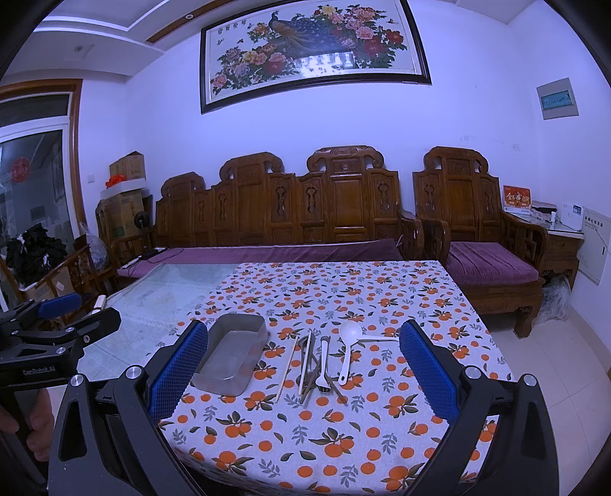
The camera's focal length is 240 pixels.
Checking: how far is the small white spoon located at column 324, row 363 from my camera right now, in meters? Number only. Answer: 0.430
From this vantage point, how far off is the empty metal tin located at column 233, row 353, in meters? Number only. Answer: 0.489
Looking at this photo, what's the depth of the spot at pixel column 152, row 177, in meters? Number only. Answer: 1.917
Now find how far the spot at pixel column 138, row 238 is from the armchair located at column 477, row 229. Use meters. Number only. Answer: 2.729
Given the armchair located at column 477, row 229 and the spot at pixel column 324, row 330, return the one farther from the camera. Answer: armchair located at column 477, row 229
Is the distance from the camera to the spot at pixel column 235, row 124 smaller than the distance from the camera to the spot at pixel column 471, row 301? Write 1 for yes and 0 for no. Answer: 0
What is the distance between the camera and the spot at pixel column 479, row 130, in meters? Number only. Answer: 1.165
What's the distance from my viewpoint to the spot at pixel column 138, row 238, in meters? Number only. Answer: 1.735
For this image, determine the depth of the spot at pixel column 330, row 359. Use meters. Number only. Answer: 0.457
